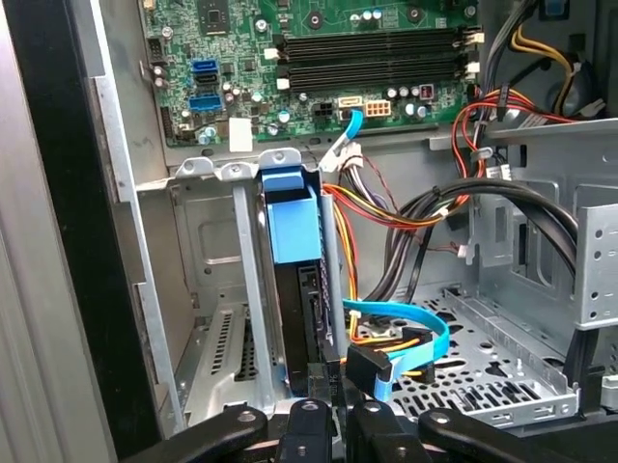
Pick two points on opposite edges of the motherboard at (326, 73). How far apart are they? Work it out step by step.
Physical span ~ 23.6 cm
Edge pixels: (151, 73), (474, 73)
Span in pixels = 474 - 151 = 323 px
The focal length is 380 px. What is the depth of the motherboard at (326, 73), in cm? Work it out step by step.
Distance from the camera = focal length * physical span / span in pixels = 380 * 23.6 / 323 = 27.8 cm
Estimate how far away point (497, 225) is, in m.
0.28
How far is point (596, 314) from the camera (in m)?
0.18
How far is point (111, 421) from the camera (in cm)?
15.2
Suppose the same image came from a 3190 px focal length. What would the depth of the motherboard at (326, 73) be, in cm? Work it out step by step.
Distance from the camera = focal length * physical span / span in pixels = 3190 * 23.6 / 323 = 233.1 cm
